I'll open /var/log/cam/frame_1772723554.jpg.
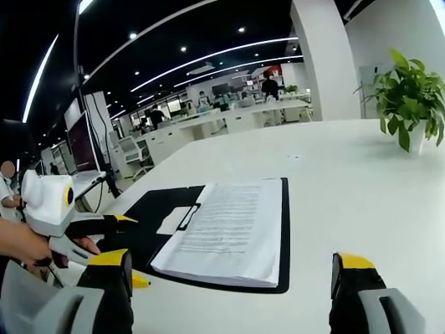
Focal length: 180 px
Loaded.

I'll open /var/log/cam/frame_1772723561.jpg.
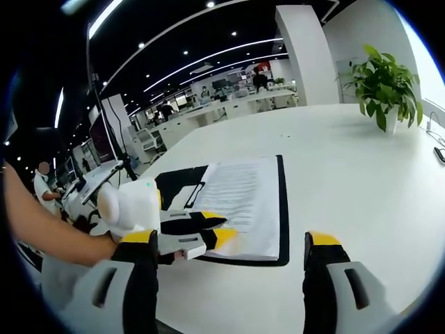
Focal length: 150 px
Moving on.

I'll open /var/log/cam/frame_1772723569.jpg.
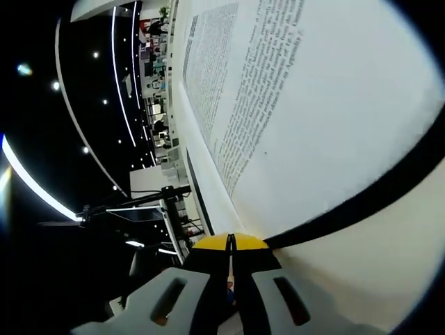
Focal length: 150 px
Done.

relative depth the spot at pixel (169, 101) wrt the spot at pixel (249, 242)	7.2 feet
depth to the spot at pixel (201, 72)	0.4 feet
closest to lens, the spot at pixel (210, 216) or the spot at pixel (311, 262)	the spot at pixel (311, 262)
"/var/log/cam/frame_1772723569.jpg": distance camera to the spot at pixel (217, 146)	0.4 feet
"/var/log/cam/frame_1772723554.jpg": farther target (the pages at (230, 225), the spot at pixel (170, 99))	the spot at pixel (170, 99)
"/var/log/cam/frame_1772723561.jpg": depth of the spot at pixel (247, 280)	0.5 feet
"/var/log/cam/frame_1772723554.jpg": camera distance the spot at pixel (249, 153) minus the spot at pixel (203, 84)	-16.9 feet
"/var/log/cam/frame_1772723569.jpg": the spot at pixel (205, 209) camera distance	1.1 feet
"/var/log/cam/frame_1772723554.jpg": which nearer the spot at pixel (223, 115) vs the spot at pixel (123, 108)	the spot at pixel (223, 115)
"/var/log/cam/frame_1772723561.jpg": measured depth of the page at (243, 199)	1.0 feet
